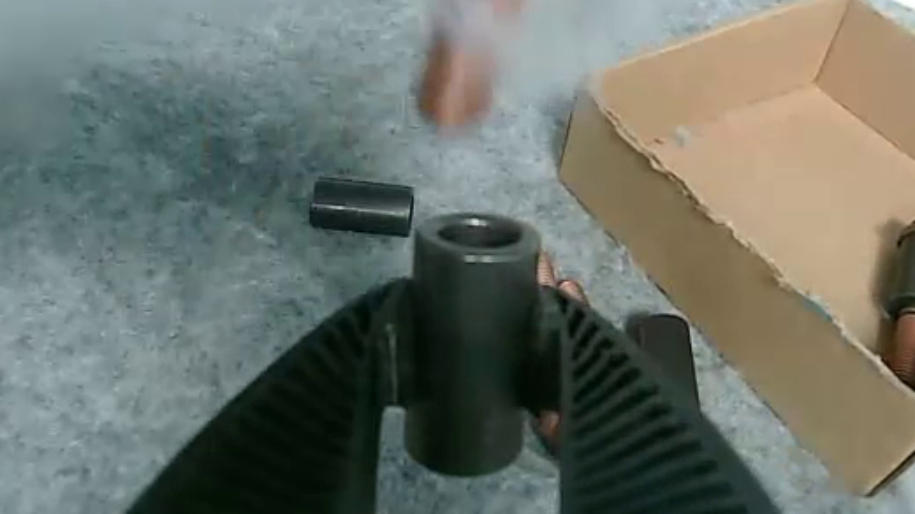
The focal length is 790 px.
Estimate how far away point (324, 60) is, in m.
0.354
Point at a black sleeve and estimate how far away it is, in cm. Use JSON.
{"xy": [472, 277], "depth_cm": 11.3}
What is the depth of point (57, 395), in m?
0.223
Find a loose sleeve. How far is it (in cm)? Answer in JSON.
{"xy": [361, 206], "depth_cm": 28.7}
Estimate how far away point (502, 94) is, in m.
0.359
